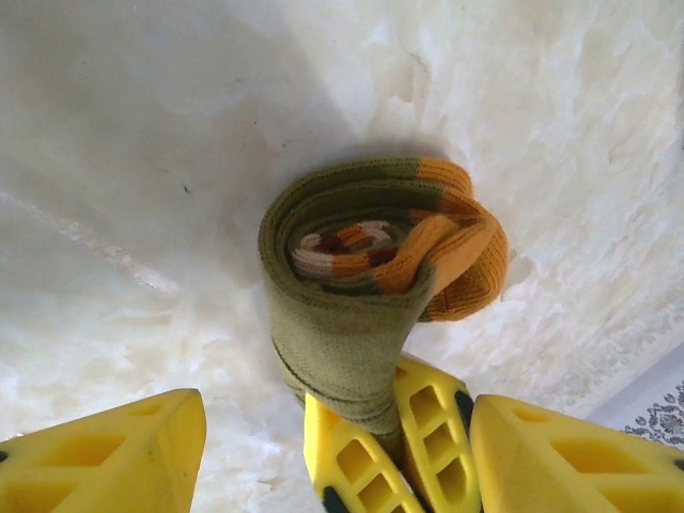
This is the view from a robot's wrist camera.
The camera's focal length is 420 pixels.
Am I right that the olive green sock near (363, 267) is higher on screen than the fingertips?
yes

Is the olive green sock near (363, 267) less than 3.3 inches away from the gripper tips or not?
yes

